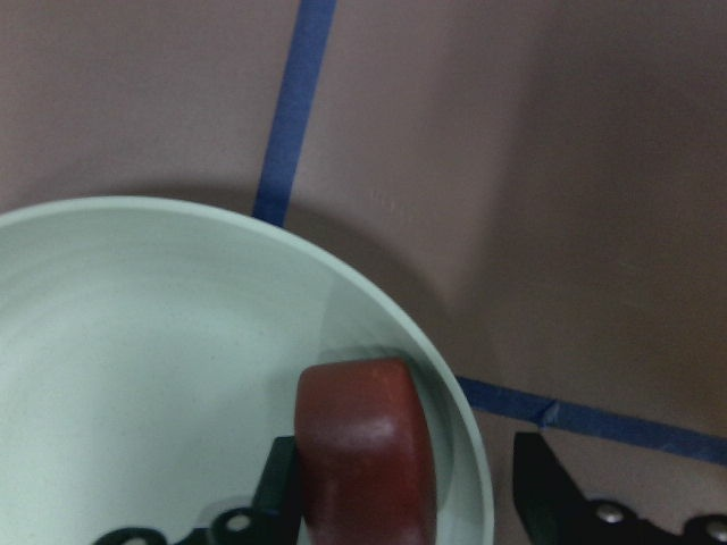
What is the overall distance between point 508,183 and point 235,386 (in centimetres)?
10.6

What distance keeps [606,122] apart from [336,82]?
0.081 metres

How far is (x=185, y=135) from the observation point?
0.507 feet

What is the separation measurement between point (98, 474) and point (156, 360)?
1.74 inches

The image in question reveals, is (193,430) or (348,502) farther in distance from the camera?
(193,430)

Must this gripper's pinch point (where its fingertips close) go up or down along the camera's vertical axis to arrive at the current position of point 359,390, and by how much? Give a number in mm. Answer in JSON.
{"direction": "up", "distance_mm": 27}

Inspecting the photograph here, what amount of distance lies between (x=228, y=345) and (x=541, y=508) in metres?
0.099

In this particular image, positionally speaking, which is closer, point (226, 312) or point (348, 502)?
point (348, 502)

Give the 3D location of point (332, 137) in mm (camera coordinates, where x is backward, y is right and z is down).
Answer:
(-156, -10, -41)

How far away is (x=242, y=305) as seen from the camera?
16.0cm

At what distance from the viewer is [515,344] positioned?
6.74 inches

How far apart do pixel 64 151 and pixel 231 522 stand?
0.381 ft

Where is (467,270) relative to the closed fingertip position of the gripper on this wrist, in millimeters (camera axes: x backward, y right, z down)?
(-5, 19, -59)

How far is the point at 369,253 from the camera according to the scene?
16.3 cm

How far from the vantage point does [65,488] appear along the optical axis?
171mm

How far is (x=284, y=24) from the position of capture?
150 mm

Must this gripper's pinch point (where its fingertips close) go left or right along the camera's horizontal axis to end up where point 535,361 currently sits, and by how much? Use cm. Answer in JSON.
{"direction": "right", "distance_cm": 4.3}

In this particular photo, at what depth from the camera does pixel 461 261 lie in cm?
16.5

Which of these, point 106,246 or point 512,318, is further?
point 512,318

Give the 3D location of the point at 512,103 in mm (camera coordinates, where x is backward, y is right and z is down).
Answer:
(-156, 43, -51)

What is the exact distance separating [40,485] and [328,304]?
11.3 cm

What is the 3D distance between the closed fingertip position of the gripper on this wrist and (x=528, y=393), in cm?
4.7

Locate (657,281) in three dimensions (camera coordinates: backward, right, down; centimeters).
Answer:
(-16.9, 9.3, 0.2)

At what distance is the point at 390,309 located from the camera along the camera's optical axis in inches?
5.81

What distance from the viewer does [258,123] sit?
155 mm
